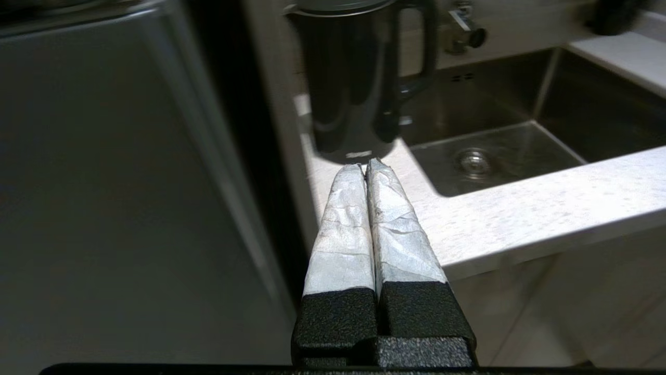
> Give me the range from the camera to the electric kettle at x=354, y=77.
43.5 cm
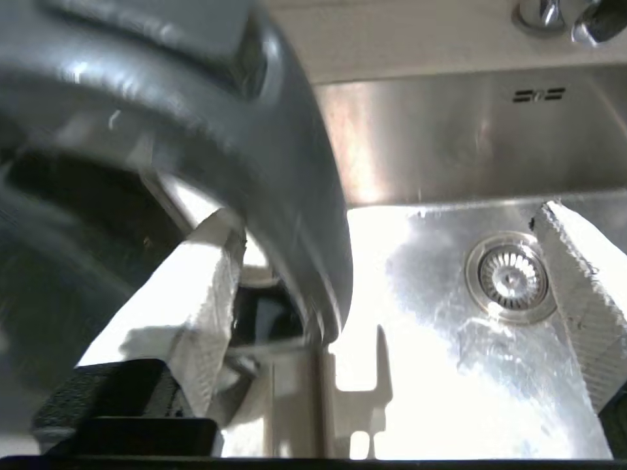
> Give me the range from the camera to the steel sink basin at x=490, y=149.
42.6 cm
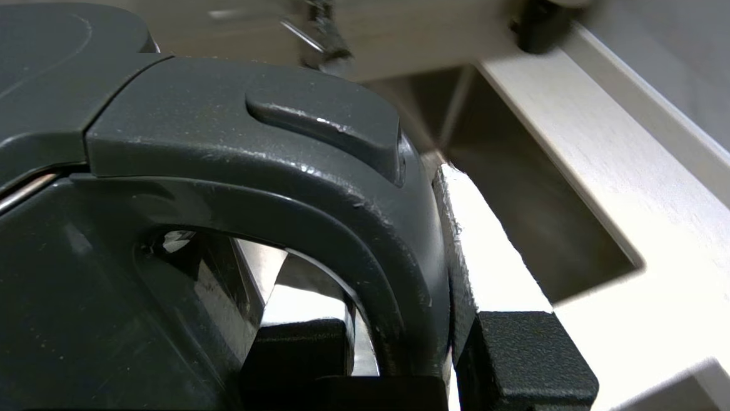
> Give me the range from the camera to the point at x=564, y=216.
55.3 cm
